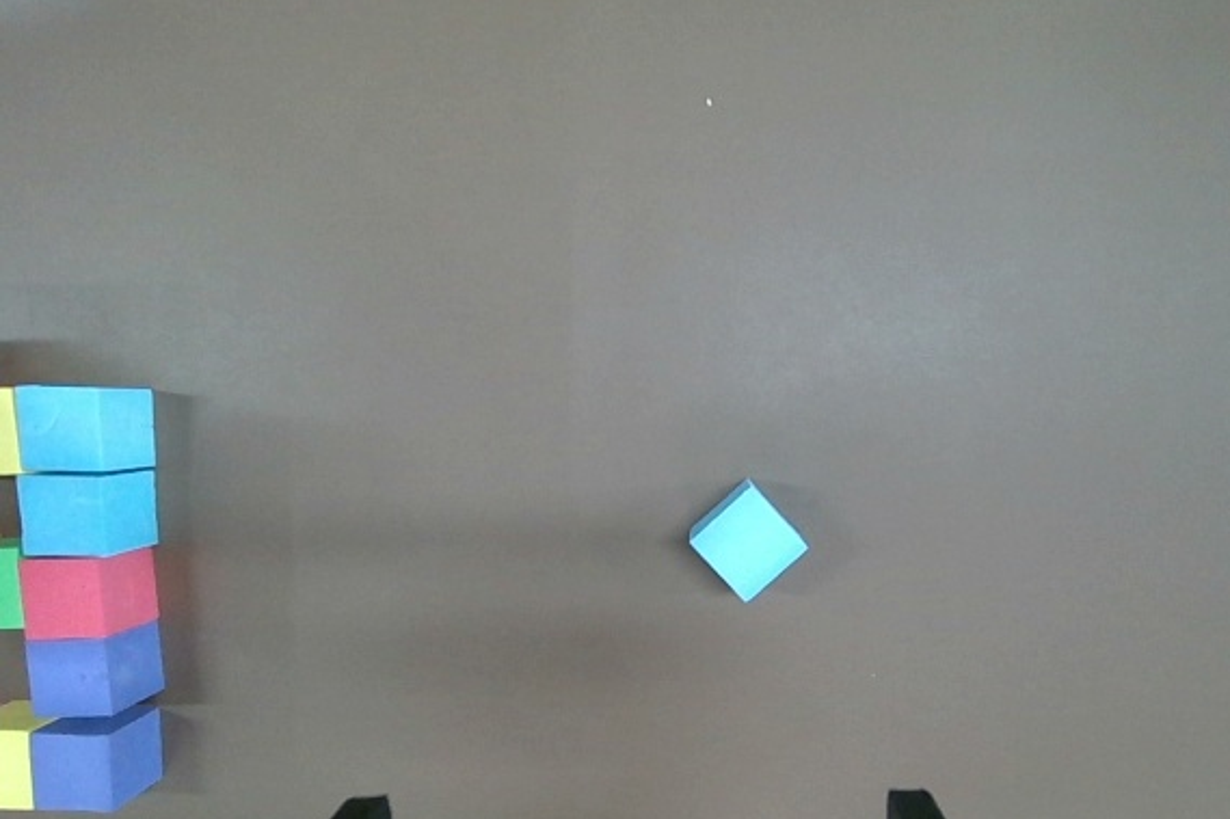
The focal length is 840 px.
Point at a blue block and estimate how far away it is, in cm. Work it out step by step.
Position in the image: (746, 541)
Edge pixels: (716, 506), (777, 576)
Size in the image = √((777 - 716)² + (576 - 506)²) = 93 px
True size ≈ 6.6 cm
Depth = focal length × true size / size in the image = 840 × 6.6 / 93 = 59.6 cm
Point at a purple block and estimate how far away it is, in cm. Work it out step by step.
Position in the image: (78, 677)
Edge pixels: (91, 640), (104, 715)
Size in the image = √((104 - 91)² + (715 - 640)²) = 76 px
True size ≈ 5.7 cm
Depth = focal length × true size / size in the image = 840 × 5.7 / 76 = 63.0 cm
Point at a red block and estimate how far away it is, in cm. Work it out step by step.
Position in the image: (78, 597)
Edge pixels: (86, 558), (93, 638)
Size in the image = √((93 - 86)² + (638 - 558)²) = 80 px
True size ≈ 5.9 cm
Depth = focal length × true size / size in the image = 840 × 5.9 / 80 = 62.0 cm
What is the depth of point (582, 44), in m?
0.604
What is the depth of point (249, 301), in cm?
63.5
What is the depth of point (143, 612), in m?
0.653
